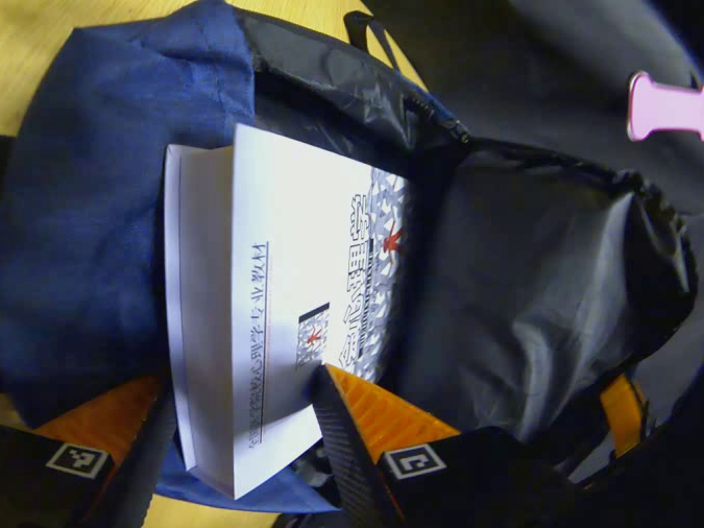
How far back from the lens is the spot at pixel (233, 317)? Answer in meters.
0.085
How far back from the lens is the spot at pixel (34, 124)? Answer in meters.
0.062
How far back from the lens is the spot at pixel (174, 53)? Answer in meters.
0.089
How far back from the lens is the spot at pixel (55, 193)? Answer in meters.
0.071
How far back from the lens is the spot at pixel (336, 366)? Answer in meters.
0.147
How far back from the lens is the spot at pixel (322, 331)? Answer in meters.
0.128
